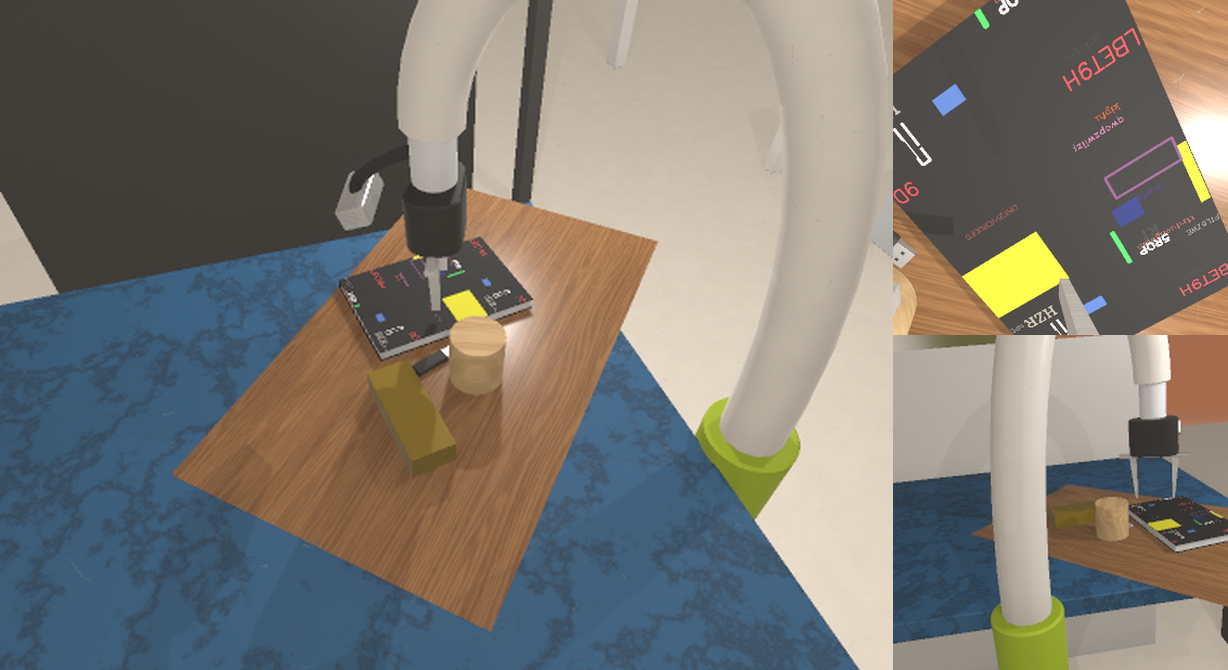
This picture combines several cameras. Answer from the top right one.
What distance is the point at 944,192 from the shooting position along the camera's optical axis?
0.135m

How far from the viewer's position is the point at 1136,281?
6.88 inches

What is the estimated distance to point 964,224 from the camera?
0.142 meters

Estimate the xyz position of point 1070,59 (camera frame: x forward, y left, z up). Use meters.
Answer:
(0.132, -0.002, 0.046)

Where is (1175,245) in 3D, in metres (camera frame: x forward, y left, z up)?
(0.173, -0.060, -0.043)

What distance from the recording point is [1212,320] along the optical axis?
21.5cm

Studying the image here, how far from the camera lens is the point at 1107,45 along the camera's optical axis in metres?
0.135

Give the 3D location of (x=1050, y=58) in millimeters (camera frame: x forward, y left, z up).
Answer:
(130, 6, 46)

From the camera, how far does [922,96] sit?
12.2 cm

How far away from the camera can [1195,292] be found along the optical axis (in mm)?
186

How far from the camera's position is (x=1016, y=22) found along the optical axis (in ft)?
0.405

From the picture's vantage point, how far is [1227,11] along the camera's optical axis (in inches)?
6.19
